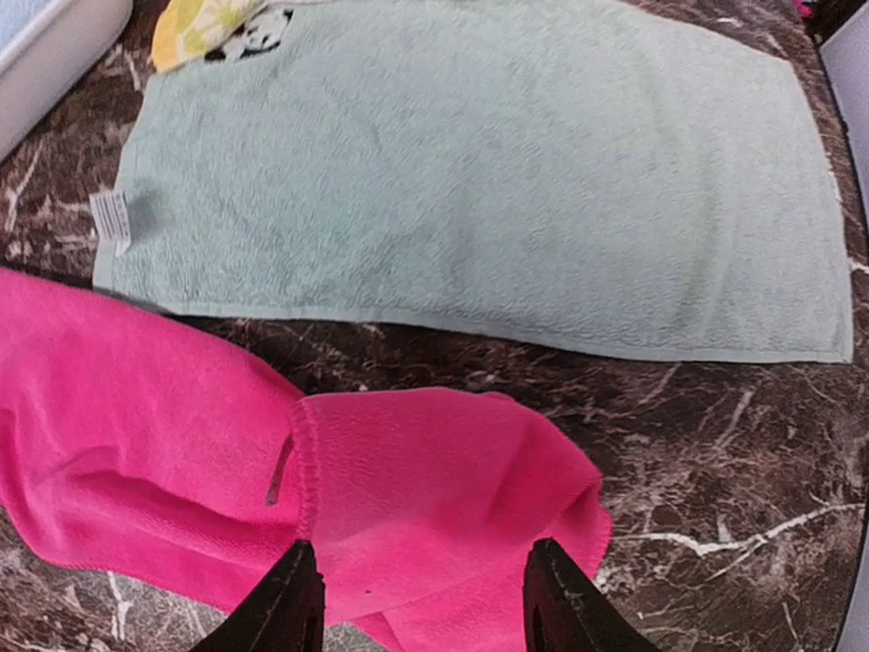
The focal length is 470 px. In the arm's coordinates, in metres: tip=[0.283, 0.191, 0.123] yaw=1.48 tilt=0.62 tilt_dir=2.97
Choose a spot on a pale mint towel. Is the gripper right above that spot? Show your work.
Pale mint towel: at (474, 163)
Going straight down, the gripper lands at: (416, 517)
Gap right in the image: about 0.033 m
Gap up in the image: about 0.158 m
Image right, in the arm's axes = (cos(yaw), sin(yaw)) = (cos(1.48), sin(1.48)) = (0.091, 0.996)
Image up, in the arm's axes = (-sin(yaw), cos(yaw)) = (-0.996, 0.091)
Move = gap right * image right + gap up * image up = 0.033 * (0.091, 0.996) + 0.158 * (-0.996, 0.091) = (-0.154, 0.047) m
Target = tip + move = (0.283, 0.191) + (-0.154, 0.047) = (0.129, 0.238) m
Length of the move = sqrt((-0.154)^2 + 0.047^2) = 0.161 m
Lined up (within 0.02 m)? 0.161 >= 0.02, so no
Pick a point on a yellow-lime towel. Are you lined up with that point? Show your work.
Yellow-lime towel: at (204, 26)
Going straight down, the gripper lands at: (416, 517)
Gap right in the image: about -0.130 m
Gap up in the image: about 0.259 m
Image right, in the arm's axes = (cos(yaw), sin(yaw)) = (cos(1.48), sin(1.48)) = (0.091, 0.996)
Image up, in the arm's axes = (-sin(yaw), cos(yaw)) = (-0.996, 0.091)
Move = gap right * image right + gap up * image up = -0.130 * (0.091, 0.996) + 0.259 * (-0.996, 0.091) = (-0.270, -0.106) m
Target = tip + move = (0.283, 0.191) + (-0.270, -0.106) = (0.013, 0.085) m
Length of the move = sqrt((-0.270)^2 + (-0.106)^2) = 0.290 m
Lined up (within 0.02 m)? 0.290 >= 0.02, so no
